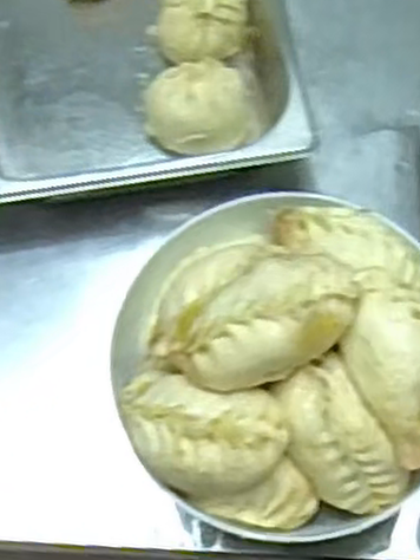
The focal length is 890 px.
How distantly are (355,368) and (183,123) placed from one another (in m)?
0.269

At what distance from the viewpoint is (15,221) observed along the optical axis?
67.8 cm

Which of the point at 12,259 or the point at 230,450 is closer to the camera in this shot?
the point at 230,450

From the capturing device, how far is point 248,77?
72.5cm

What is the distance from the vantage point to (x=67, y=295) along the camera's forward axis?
665 millimetres

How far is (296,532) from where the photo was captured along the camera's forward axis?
0.504 meters

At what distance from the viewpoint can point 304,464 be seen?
0.484 meters

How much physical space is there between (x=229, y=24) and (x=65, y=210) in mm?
194

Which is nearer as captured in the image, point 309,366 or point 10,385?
point 309,366

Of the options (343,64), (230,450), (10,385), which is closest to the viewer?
(230,450)

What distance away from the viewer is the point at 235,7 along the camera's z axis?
0.711 meters

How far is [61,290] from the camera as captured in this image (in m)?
0.667

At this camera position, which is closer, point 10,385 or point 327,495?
point 327,495

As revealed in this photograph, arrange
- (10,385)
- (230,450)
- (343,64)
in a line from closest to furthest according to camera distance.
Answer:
1. (230,450)
2. (10,385)
3. (343,64)

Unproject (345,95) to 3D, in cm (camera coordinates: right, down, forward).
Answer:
(10.9, -14.7, 71.9)

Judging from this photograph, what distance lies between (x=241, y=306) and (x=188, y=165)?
0.729 feet

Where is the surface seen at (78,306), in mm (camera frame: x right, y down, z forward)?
(-96, 20, 663)

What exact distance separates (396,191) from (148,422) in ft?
0.964

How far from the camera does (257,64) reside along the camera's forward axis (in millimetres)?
716

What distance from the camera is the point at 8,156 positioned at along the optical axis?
694 millimetres

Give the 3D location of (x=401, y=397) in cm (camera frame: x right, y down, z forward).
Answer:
(10.3, 6.3, 46.9)

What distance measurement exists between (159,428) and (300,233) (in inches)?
5.77

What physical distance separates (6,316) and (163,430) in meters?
0.221
